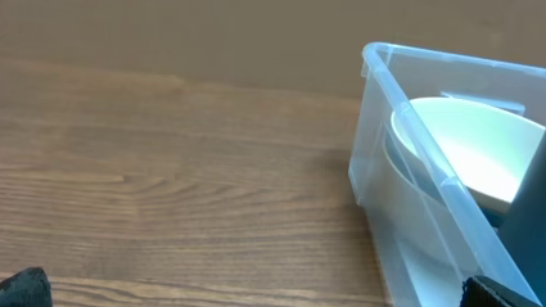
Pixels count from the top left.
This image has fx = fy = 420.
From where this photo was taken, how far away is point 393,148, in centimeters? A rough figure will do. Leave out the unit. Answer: 32
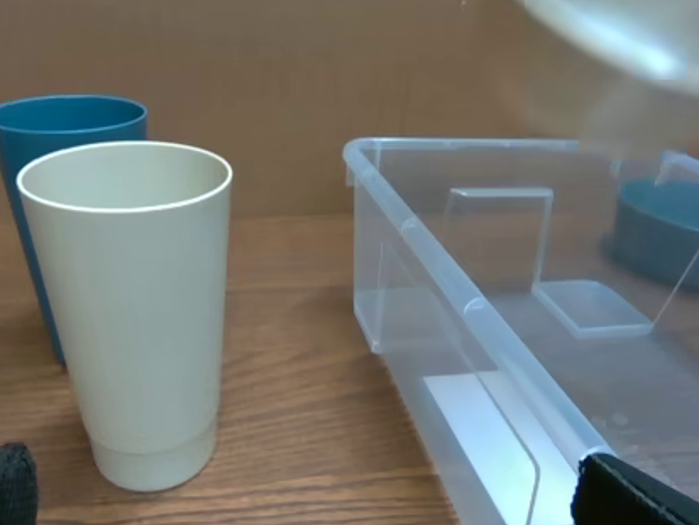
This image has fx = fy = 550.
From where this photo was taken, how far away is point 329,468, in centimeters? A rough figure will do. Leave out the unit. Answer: 31
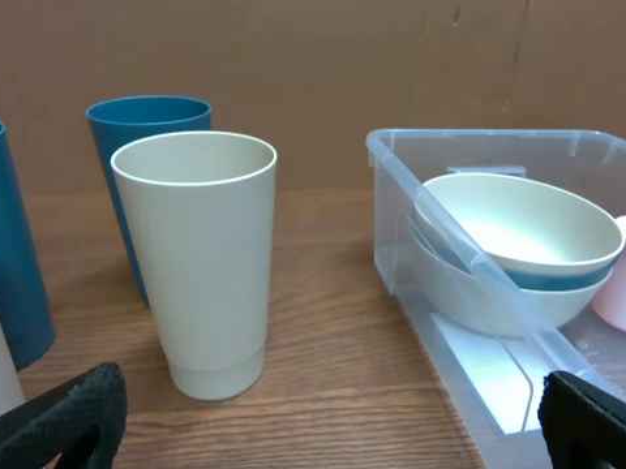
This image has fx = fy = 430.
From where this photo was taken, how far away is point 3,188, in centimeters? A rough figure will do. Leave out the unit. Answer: 27
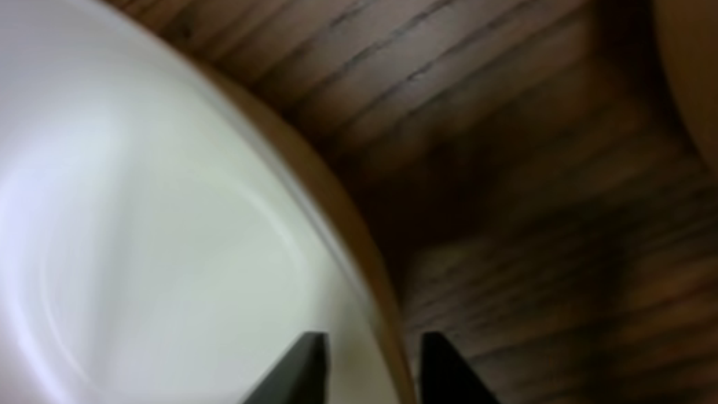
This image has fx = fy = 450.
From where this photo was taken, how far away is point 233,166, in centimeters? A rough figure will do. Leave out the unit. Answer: 12
